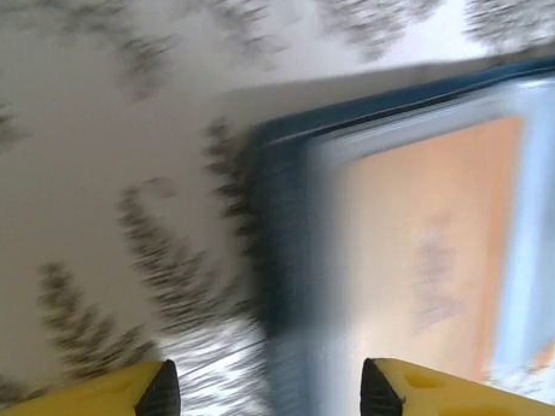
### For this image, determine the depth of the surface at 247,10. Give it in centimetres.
It's 8.3 cm away.

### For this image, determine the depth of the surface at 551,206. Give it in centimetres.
It's 15.2 cm away.

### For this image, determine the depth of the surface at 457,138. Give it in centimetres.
It's 11.6 cm away.

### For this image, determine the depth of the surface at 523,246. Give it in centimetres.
It's 15.0 cm away.

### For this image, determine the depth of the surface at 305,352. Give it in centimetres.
It's 11.4 cm away.

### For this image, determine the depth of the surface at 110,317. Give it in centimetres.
It's 8.6 cm away.

